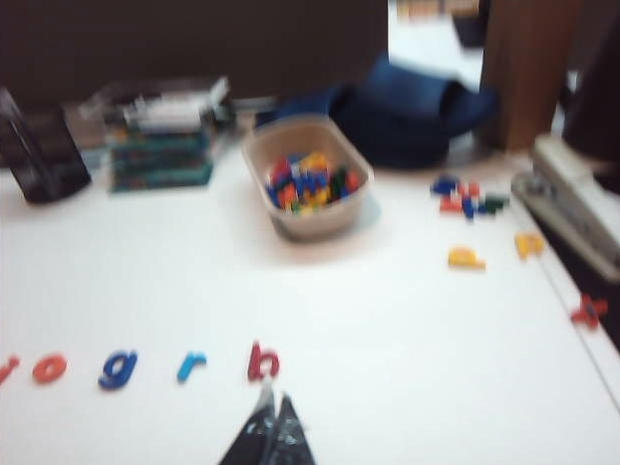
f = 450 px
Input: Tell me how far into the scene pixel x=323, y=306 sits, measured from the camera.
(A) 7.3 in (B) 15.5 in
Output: B
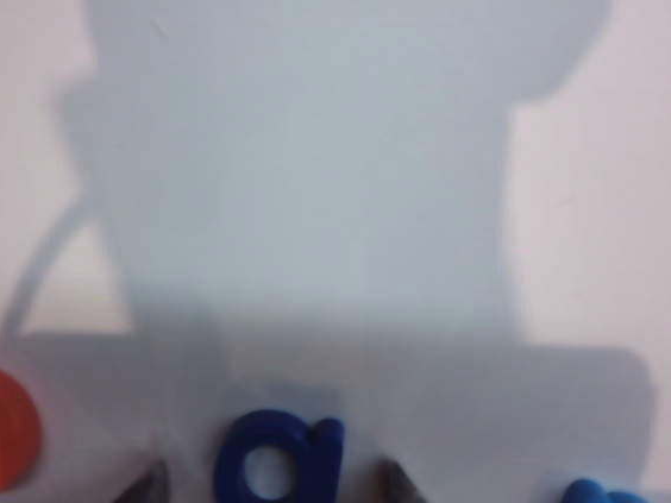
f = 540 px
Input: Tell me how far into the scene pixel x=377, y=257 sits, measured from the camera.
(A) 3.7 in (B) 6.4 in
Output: A
